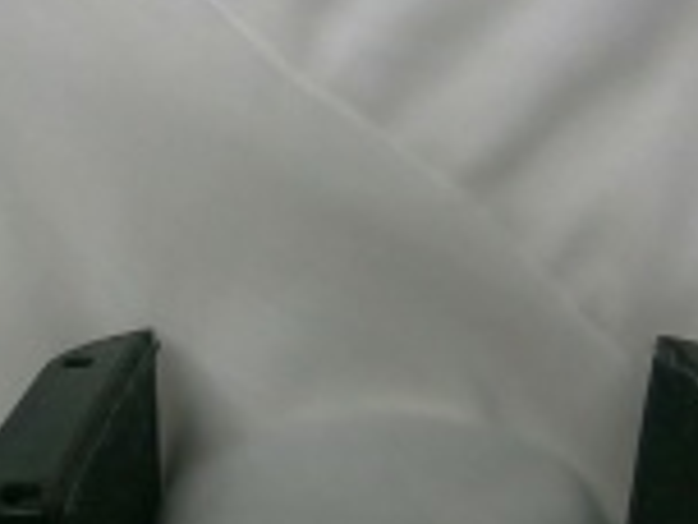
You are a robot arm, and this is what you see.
**Depth estimate for pixel x=392, y=328, please.**
143 millimetres

**how far away is pixel x=613, y=489 from the camera in this shot**
129 millimetres

**What depth would a depth sensor at the camera report for pixel x=34, y=291?**
153 millimetres

**How far is pixel x=438, y=255 from me, looking through this camera?**
145 millimetres

**I'd like the distance from the camera to pixel x=16, y=11.**
175 millimetres

**What's the camera depth reading for pixel x=277, y=393?**
144 millimetres

**Does pixel x=567, y=310 fall at a range of less than 70 millimetres from the camera? Write 1 for yes and 0 for no.**
0

